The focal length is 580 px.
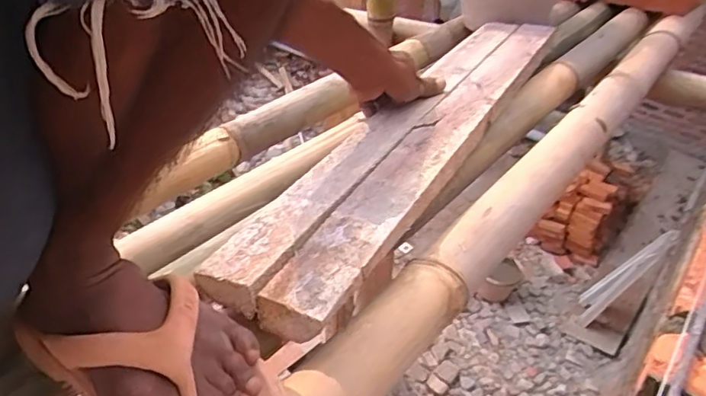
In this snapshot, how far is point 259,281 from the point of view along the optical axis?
1.479 feet

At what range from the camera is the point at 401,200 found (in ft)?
1.774

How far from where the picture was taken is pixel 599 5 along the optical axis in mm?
1240

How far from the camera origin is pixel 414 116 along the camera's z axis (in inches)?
26.57

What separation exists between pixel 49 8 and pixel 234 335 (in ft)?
0.863

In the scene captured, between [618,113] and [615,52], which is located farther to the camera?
[615,52]

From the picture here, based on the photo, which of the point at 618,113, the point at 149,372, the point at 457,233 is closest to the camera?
the point at 149,372

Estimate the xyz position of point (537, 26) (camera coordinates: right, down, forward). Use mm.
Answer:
(315, -294, 999)

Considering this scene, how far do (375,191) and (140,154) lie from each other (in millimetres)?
291

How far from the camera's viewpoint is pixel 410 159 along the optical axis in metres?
0.602

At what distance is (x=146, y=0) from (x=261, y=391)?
0.274 meters

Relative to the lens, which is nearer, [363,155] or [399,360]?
[399,360]

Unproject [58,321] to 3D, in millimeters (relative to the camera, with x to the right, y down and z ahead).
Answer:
(-193, 81, 382)

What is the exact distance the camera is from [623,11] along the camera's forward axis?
1199 mm

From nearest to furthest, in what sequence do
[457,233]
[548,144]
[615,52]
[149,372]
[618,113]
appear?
[149,372], [457,233], [548,144], [618,113], [615,52]

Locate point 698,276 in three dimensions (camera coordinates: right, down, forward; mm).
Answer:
(335, 76, 565)

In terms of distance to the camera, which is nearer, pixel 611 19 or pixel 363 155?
pixel 363 155

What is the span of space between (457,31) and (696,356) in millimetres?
756

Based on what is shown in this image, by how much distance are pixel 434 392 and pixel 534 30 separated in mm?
2166

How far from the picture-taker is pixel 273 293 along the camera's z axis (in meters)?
0.442

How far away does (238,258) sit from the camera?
47.0 cm

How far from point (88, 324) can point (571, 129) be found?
65.0 cm

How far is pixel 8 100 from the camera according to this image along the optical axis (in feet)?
0.842
